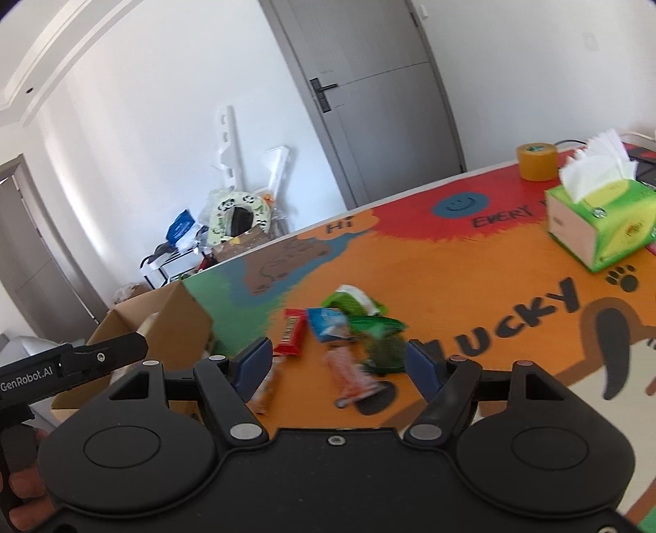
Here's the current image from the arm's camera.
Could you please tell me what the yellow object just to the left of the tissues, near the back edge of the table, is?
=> It is a roll of yellow tape.
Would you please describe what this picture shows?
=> A black gripper is held in front of a table with a colourful cartoon surface, with several small wrapped packets, a pack of tissues and a roll of tape on it, and a cardboard box and grey doors beyond.
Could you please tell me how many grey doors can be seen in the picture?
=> Two grey doors.
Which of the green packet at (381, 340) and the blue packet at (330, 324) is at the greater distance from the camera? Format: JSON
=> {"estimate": "blue packet"}
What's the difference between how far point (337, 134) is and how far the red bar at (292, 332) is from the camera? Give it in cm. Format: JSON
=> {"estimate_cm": 143.8}
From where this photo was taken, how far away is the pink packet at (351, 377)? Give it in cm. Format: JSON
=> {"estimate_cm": 23.5}
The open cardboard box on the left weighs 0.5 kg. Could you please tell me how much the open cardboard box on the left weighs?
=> The open cardboard box on the left weighs 0.5 kg.
